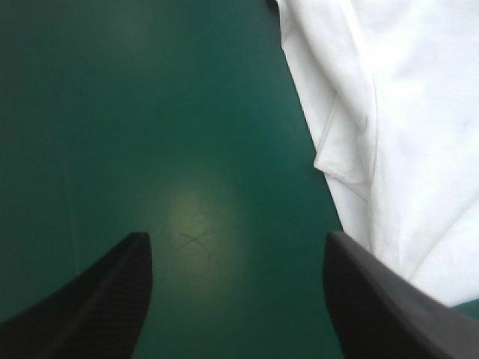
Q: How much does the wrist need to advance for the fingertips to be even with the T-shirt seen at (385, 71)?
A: 15.3 cm
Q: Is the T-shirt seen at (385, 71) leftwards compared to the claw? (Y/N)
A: N
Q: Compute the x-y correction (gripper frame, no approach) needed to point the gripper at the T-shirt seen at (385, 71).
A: 10.0 cm to the right, 4.0 cm up
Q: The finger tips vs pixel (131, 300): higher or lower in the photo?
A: higher
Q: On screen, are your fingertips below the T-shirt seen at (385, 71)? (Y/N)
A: Y
